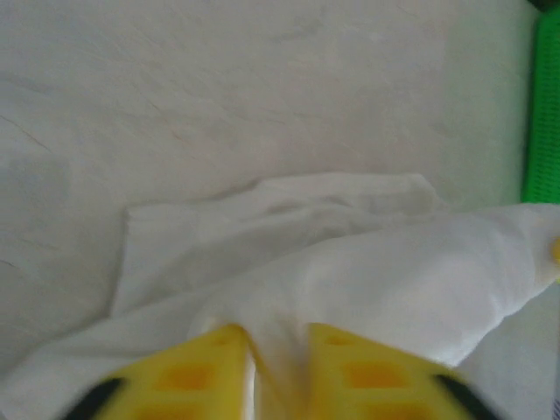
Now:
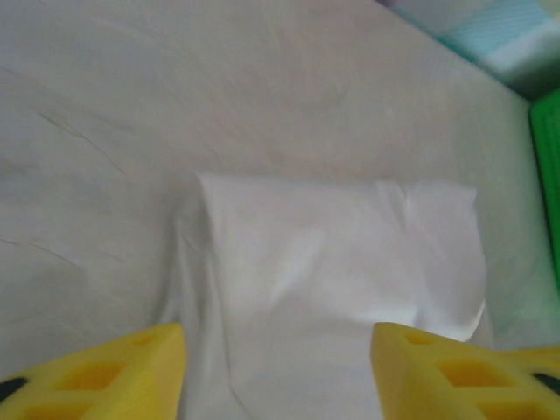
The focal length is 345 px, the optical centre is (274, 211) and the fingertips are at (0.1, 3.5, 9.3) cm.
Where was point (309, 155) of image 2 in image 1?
[275, 101]
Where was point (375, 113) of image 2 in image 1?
[357, 39]
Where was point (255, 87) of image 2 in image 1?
[209, 19]
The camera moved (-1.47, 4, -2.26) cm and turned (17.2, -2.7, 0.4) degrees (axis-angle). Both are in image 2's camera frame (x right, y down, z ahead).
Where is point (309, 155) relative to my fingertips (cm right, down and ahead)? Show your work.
In image 1: (275, 101)
Lens distortion: small
Without the rotation = (275, 101) rotated by (-17.2, 2.7, -0.4) degrees = (291, 208)
Parallax in y = 208 - 155 = 53 px
Pixels from centre = 208 - 211 = -3 px
Depth = (focal length * move down - pixels from centre * move ahead) / parallax = (345 * 4 - (-3) * (-2.26)) / 53 = (1380 - 6.78) / 53 = 1373.22 / 53 = 25.9 cm
Right of the camera = (x - centre x) * depth / focal length = (309 - 274) * 25.9 / 345 = 2.6 cm
Down from the camera = (y - centre y) * depth / focal length = (155 - 211) * 25.9 / 345 = -4.2 cm
From the fingertips = (right, down, depth) - fingertips = (2.6, -4.2, 25.9) - (0.1, 3.5, 9.3) = (2.5, -7.7, 16.6) cm
Would the fingertips close on that exact spot? no
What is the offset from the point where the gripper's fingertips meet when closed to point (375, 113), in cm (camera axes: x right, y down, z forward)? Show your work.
In image 1: (357, 39)
Lens distortion: small
Without the rotation = (357, 39) rotated by (-17.2, 2.7, -0.4) degrees = (365, 153)
Parallax in y = 153 - 113 = 40 px
Pixels from centre = 153 - 211 = -58 px
Depth = (focal length * move down - pixels from centre * move ahead) / parallax = (345 * 4 - (-58) * (-2.26)) / 40 = (1380 - 131.08) / 40 = 1248.92 / 40 = 31.2 cm
Right of the camera = (x - centre x) * depth / focal length = (375 - 274) * 31.2 / 345 = 9.1 cm
Down from the camera = (y - centre y) * depth / focal length = (113 - 211) * 31.2 / 345 = -8.9 cm
From the fingertips = (right, down, depth) - fingertips = (9.1, -8.9, 31.2) - (0.1, 3.5, 9.3) = (9.0, -12.4, 21.9) cm
Would the fingertips close on that exact spot? no
